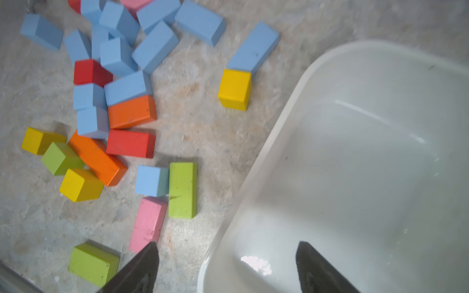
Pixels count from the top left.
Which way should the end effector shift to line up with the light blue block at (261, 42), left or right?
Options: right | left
right

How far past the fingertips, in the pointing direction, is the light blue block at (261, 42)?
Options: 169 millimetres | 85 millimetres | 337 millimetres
169 millimetres

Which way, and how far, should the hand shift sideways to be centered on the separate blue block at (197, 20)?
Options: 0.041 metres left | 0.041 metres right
0.041 metres left

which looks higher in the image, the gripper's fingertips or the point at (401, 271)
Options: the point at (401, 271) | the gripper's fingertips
the gripper's fingertips

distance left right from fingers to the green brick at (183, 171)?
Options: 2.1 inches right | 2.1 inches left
2.1 inches left

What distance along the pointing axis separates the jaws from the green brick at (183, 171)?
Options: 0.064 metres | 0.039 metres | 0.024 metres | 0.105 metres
0.105 metres

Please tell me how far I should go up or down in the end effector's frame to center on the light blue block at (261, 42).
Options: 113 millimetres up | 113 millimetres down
113 millimetres up

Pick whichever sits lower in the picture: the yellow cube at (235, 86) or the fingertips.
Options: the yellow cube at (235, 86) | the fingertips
the fingertips

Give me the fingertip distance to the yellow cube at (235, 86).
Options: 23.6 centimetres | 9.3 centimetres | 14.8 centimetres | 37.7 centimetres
14.8 centimetres

